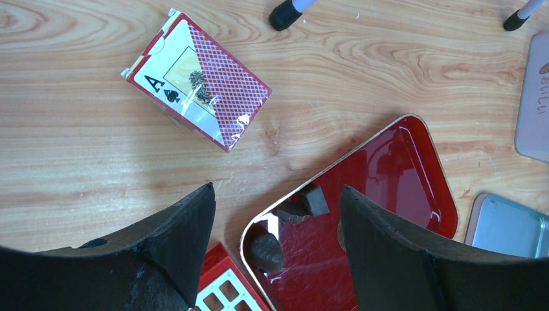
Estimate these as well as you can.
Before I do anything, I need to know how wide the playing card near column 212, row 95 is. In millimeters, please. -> In reality, the playing card near column 212, row 95 is 91 millimeters wide.
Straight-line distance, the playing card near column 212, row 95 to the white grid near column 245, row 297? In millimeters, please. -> The direct distance between the playing card near column 212, row 95 and the white grid near column 245, row 297 works out to 160 millimeters.
